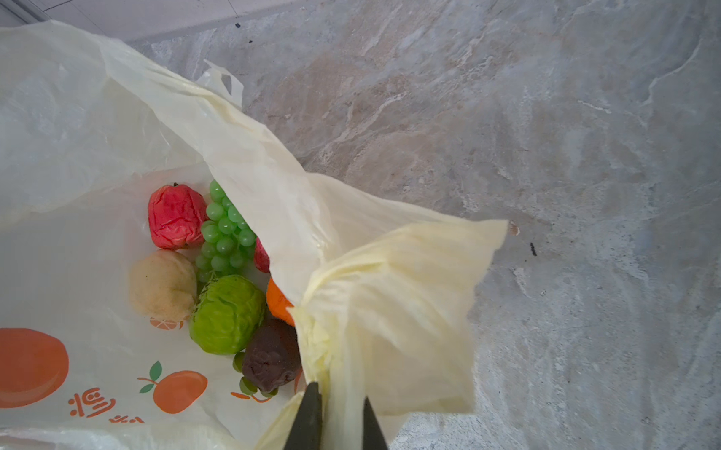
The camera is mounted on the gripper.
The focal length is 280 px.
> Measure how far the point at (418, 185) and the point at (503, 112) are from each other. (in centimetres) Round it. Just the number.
11
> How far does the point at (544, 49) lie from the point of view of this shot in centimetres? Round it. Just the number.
32
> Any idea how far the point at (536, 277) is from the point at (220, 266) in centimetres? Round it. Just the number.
29
